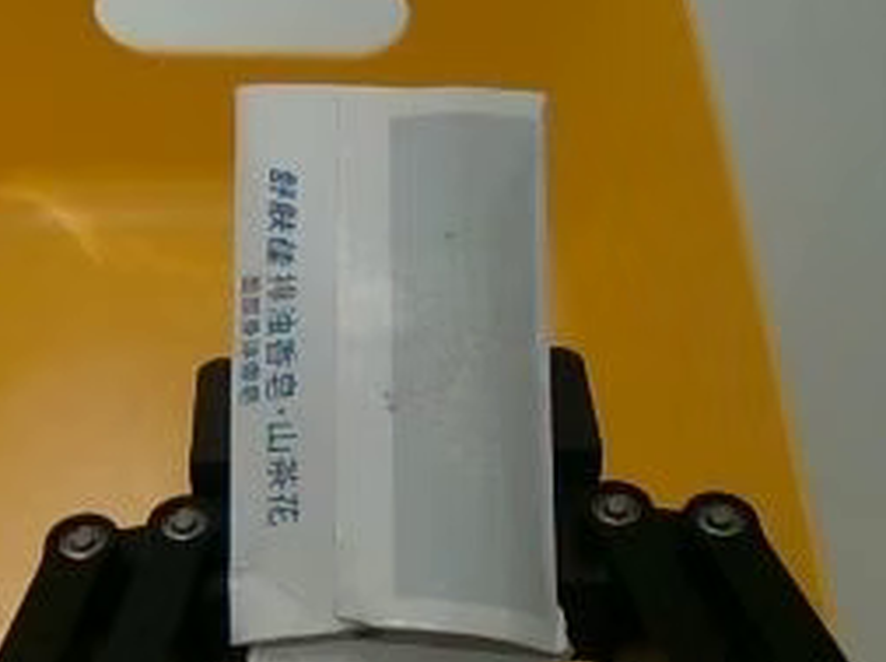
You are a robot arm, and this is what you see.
Is the small cream cardboard carton seen at x=397, y=306 more than 7cm in width? no
Check the length of the small cream cardboard carton seen at x=397, y=306. 6cm
camera to the small cream cardboard carton seen at x=397, y=306 distance pls 15cm
